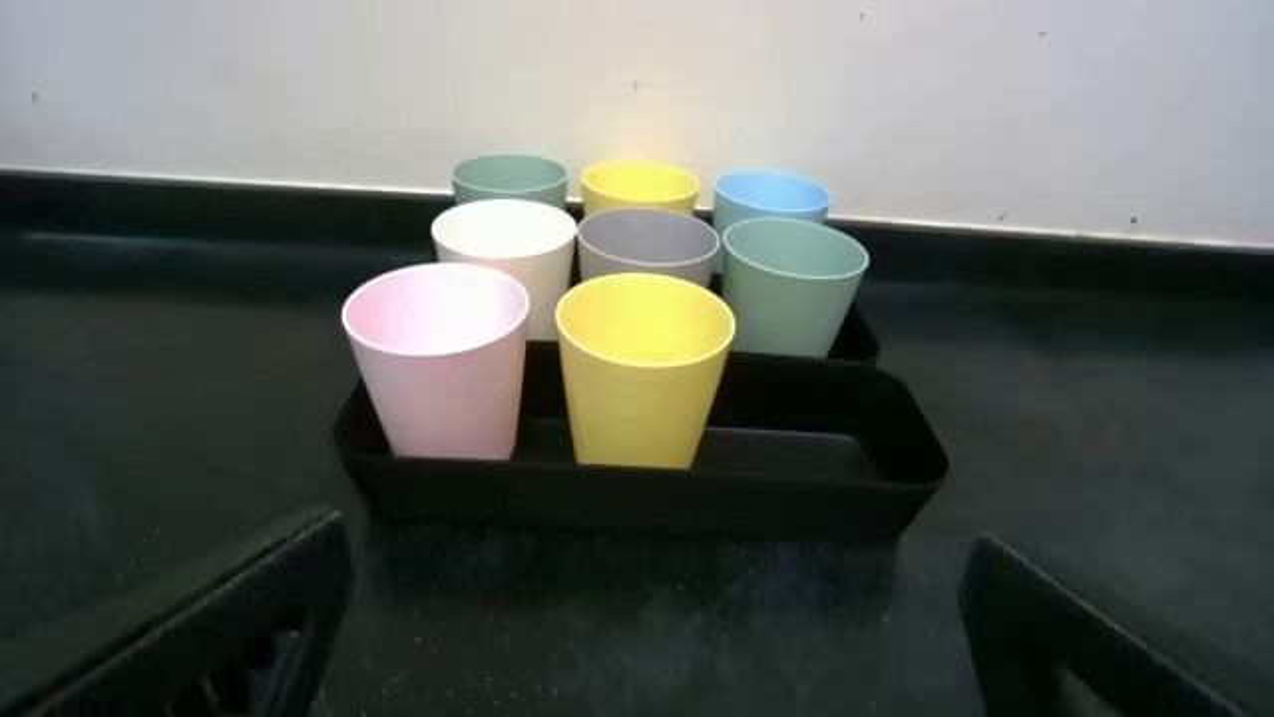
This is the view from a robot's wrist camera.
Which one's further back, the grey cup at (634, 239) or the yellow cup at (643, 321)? Looking at the grey cup at (634, 239) and the yellow cup at (643, 321), the one further back is the grey cup.
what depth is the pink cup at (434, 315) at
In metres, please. The z-distance from the camera to the pink cup at (434, 315) is 0.297 metres.
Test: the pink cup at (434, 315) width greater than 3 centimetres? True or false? true
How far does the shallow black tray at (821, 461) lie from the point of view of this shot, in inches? In this image, the depth of the shallow black tray at (821, 461) is roughly 13.3 inches.
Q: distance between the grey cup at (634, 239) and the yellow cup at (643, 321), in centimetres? The actual distance between the grey cup at (634, 239) and the yellow cup at (643, 321) is close to 9.5 centimetres.
